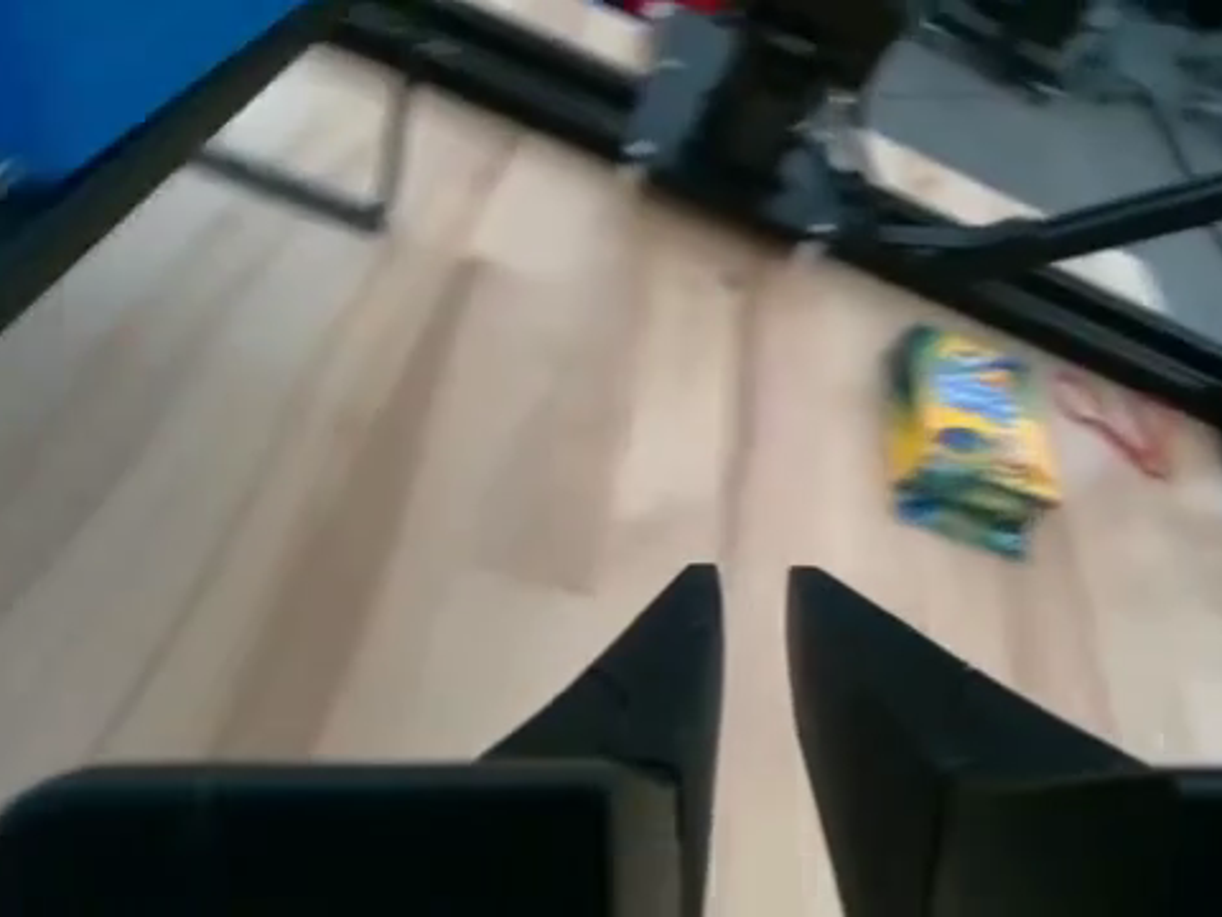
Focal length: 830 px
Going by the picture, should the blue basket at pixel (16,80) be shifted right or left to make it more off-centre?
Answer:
left
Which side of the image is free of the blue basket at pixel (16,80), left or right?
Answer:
right
